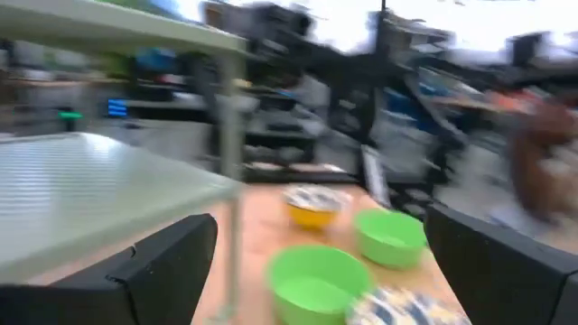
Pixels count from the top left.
In this picture, how far from the camera is the spot at (191, 234), in inches? No need to be exact.
=> 3 inches
depth of the spot at (325, 266)
[inches] No need to be exact.
=> 16 inches
Give the depth of the spot at (140, 35) relative to the camera. [inches] No need to be exact.
=> 8 inches
What is the distance between the camera and the spot at (189, 246), in inches? No need to be exact.
=> 3 inches
Distance from camera to the spot at (166, 92): does it exceed 20 inches? Reply YES or NO.
=> YES
